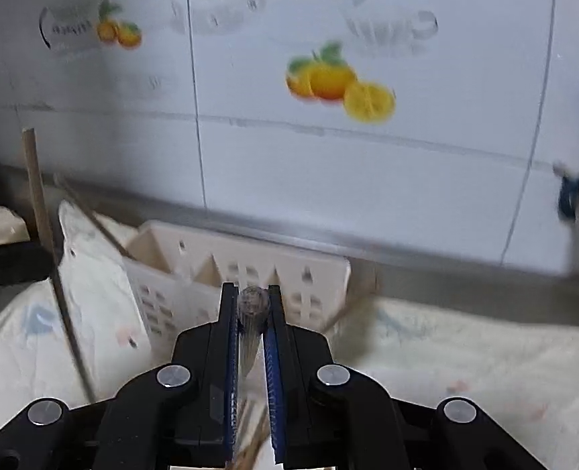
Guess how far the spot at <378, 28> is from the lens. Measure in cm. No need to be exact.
Depth: 31 cm.
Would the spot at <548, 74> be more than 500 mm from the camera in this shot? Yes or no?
No.
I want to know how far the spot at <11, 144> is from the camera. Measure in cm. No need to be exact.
Somewhere near 55 cm.
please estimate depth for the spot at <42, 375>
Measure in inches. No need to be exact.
Maybe 15 in.
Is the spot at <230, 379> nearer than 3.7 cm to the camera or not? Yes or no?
No.
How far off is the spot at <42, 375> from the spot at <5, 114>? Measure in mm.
Best guess: 411 mm.
